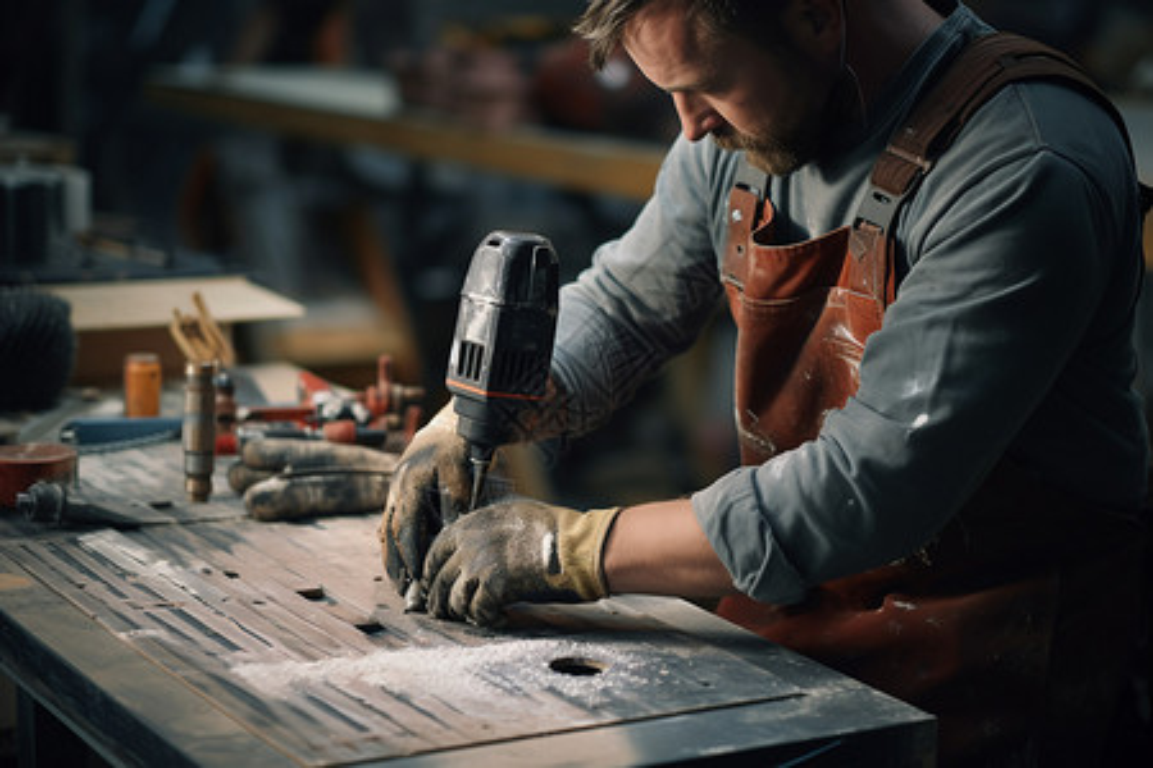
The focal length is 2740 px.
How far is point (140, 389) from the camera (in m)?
3.005
